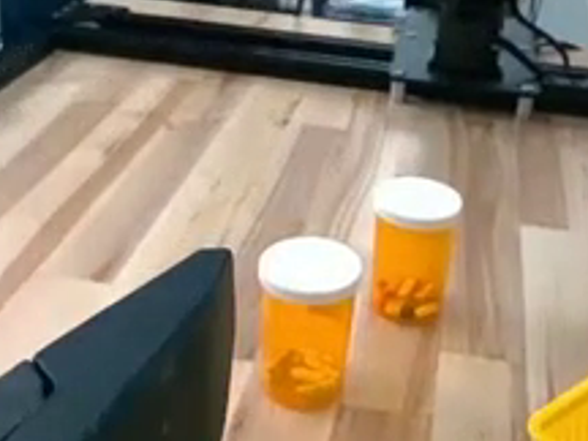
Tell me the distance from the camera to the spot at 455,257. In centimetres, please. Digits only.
52.6

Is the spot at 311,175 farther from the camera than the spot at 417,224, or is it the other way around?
spot at 311,175

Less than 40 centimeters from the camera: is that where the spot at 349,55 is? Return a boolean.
false

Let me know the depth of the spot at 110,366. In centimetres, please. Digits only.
7.6

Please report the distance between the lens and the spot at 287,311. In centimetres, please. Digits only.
38.3

